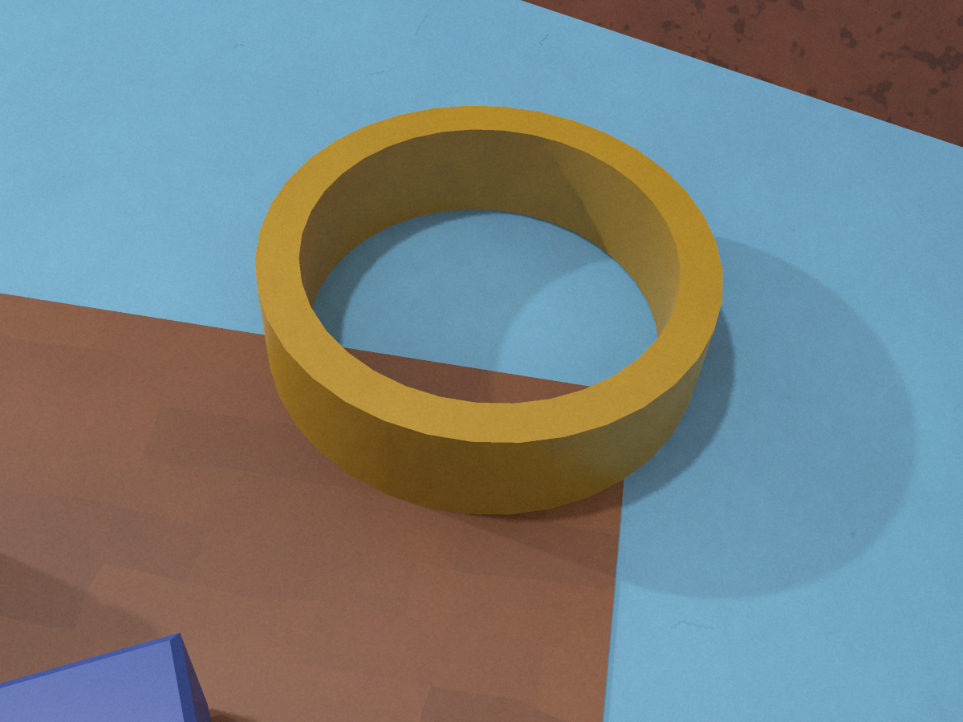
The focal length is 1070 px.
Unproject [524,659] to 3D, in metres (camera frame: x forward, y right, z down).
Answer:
(0.185, 0.007, 0.052)

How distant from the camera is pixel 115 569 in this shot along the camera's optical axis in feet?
0.630

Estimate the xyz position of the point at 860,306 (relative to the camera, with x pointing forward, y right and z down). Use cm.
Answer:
(24.4, 8.6, -1.3)

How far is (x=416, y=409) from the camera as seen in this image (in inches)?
7.41

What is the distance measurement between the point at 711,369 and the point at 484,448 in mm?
67

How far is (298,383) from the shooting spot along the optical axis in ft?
0.653

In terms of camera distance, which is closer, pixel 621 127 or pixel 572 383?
pixel 572 383

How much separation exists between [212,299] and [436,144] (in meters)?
0.060

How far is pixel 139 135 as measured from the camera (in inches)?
10.54

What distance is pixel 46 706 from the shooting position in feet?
0.478

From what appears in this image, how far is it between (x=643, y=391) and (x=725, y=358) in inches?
1.79

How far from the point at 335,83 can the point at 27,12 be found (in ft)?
0.301

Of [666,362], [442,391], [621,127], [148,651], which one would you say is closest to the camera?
[148,651]

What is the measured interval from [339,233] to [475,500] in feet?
0.238

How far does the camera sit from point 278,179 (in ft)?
0.854

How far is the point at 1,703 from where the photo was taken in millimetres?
146

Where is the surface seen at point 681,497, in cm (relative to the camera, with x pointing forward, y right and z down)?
(20.9, 3.9, 2.7)

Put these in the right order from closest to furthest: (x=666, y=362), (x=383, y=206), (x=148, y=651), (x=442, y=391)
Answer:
(x=148, y=651) < (x=666, y=362) < (x=442, y=391) < (x=383, y=206)

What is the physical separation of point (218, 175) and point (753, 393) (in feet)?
0.447

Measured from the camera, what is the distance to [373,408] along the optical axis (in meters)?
0.188

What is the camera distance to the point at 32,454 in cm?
20.6

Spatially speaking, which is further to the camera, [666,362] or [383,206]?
[383,206]
